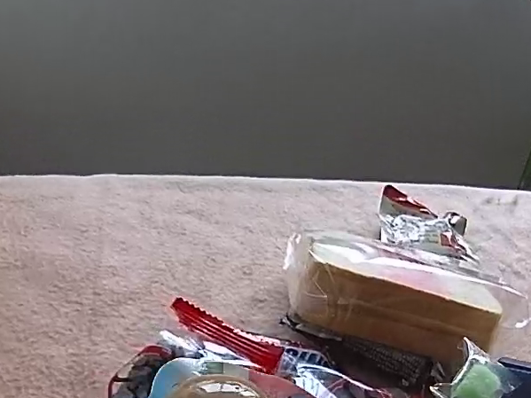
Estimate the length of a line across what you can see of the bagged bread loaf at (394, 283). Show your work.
Physical size ≈ 4.6 cm
Endpoints: (379, 342), (404, 249)
Size in pixels = sqrt((404 - 379)^2 + (342 - 249)^2) = 96 px
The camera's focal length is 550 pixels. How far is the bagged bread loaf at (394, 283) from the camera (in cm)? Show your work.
Distance from the camera = focal length * physical size / size in pixels = 550 * 4.6 / 96 = 26.4 cm
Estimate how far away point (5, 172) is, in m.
0.84
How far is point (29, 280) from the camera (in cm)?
29.2
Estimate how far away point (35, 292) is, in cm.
28.4
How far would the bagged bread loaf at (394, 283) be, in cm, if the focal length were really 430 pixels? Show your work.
Distance from the camera = focal length * physical size / size in pixels = 430 * 4.6 / 96 = 20.6 cm
